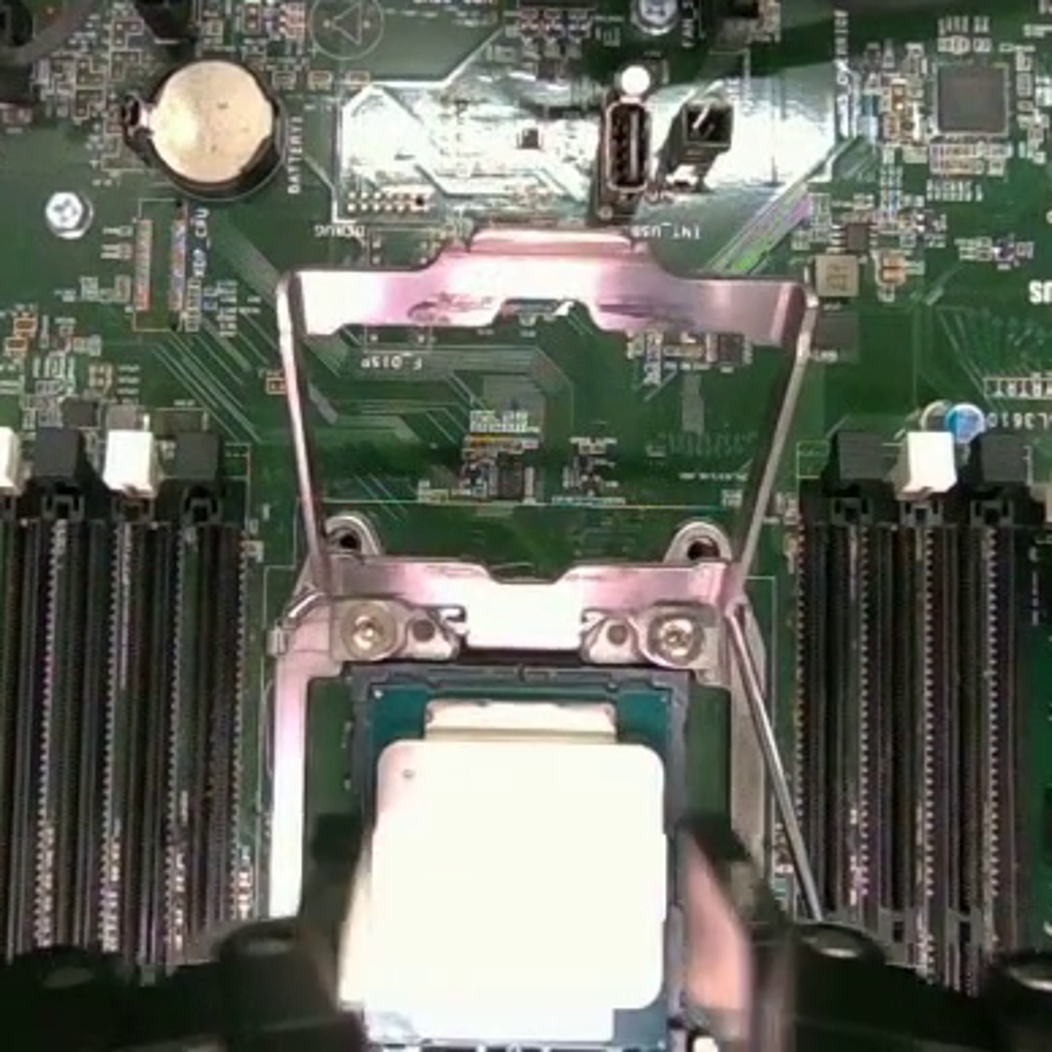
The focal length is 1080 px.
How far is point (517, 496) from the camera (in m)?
0.170
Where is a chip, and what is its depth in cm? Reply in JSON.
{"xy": [969, 88], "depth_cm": 17.4}
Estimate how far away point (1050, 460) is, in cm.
17.0
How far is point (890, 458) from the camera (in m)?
0.155
